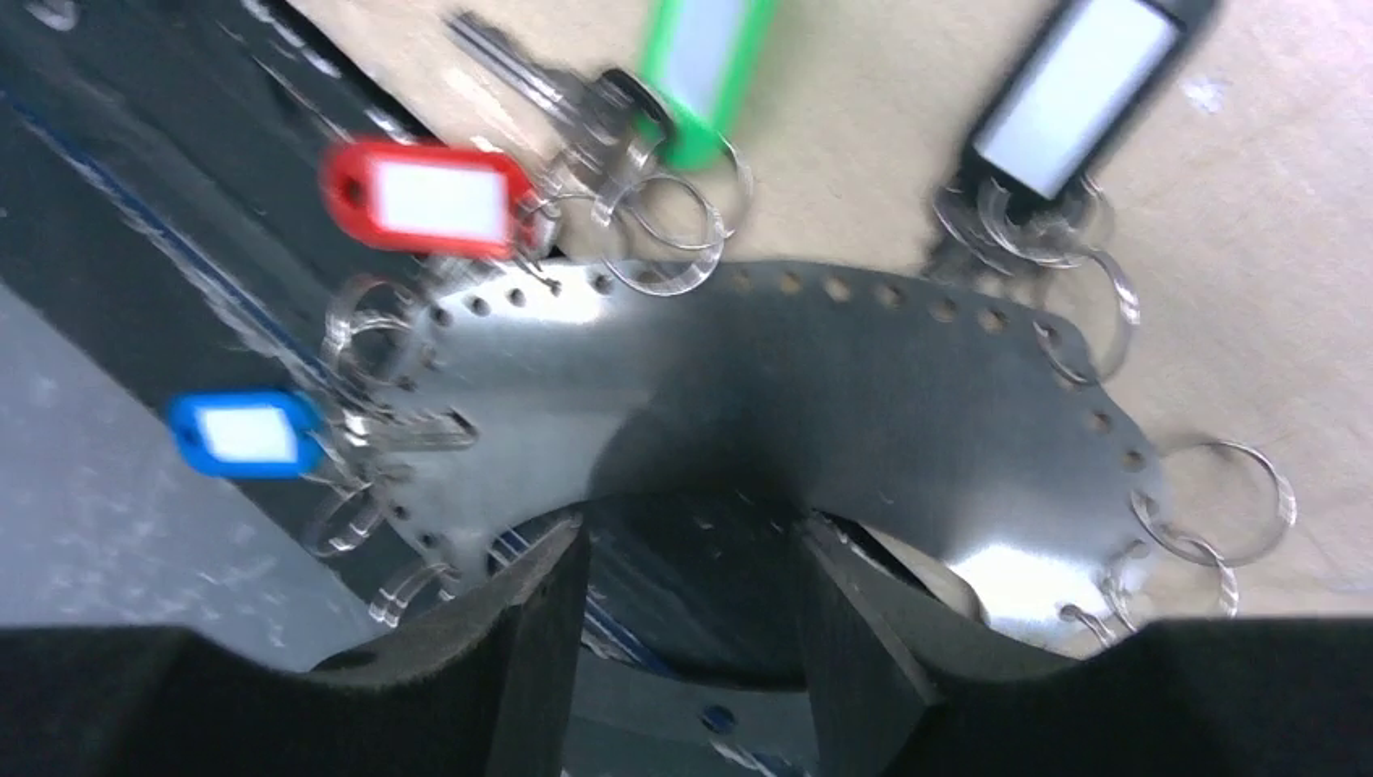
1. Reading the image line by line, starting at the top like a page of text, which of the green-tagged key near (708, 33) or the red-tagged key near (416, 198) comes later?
The red-tagged key.
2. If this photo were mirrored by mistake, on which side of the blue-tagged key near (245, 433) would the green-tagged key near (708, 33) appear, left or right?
Left.
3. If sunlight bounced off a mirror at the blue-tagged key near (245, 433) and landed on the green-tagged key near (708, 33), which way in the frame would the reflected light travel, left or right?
Right.
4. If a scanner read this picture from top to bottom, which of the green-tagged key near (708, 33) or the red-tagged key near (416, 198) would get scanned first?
The green-tagged key.
